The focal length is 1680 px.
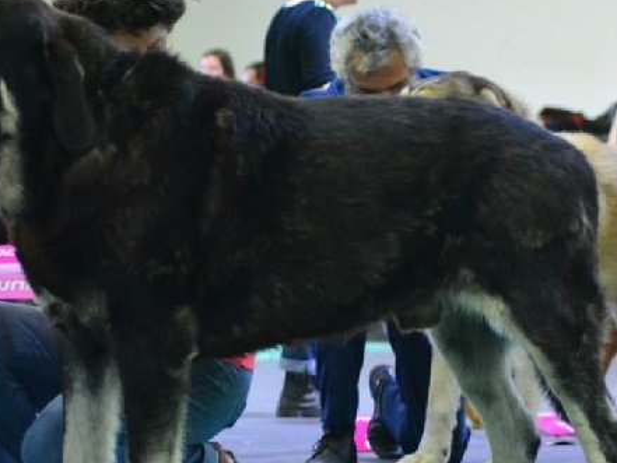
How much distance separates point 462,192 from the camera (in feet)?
11.6

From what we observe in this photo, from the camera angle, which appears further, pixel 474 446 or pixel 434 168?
pixel 474 446

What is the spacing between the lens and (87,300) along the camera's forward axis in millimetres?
3372

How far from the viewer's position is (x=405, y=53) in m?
5.42

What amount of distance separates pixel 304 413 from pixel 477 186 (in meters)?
4.15

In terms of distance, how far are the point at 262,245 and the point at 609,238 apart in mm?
2592

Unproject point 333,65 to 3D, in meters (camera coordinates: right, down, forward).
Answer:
(0.08, -0.55, 5.51)

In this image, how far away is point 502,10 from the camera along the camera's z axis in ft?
56.7

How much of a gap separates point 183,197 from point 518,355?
1188mm

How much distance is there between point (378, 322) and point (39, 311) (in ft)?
2.52

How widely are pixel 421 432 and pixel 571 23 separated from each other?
11643 mm

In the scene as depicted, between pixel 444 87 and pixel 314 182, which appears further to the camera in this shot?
pixel 444 87

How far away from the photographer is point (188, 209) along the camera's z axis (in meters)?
3.40

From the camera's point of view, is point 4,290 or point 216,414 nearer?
point 216,414

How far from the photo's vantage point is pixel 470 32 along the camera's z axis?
17.5 metres

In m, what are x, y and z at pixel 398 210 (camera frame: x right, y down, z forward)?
(0.19, -0.04, 3.54)

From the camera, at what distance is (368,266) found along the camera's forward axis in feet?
11.6

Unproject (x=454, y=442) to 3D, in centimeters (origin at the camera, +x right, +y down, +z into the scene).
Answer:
(48, 69, 550)

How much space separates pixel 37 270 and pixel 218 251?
0.37 m

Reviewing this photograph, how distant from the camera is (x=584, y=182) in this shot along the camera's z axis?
3.59 metres

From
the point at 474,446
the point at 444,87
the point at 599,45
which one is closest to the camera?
the point at 444,87

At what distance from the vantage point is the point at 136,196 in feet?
11.0

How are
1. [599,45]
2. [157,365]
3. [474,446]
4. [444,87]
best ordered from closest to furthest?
[157,365] → [444,87] → [474,446] → [599,45]
